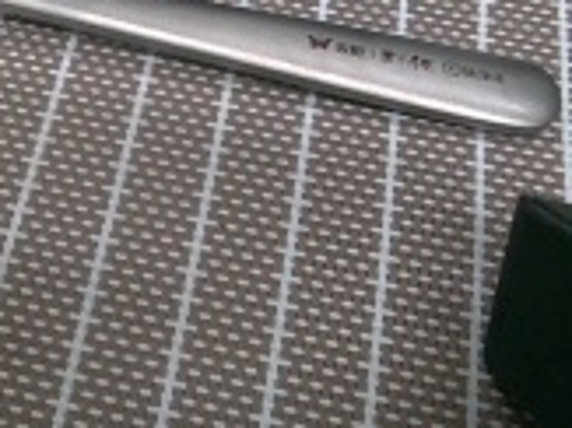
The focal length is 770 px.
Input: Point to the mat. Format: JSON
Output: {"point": [103, 219]}
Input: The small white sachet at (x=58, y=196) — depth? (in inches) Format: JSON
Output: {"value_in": null}
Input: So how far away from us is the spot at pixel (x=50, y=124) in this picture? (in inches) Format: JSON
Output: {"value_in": 4.2}
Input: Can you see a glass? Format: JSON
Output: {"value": false}
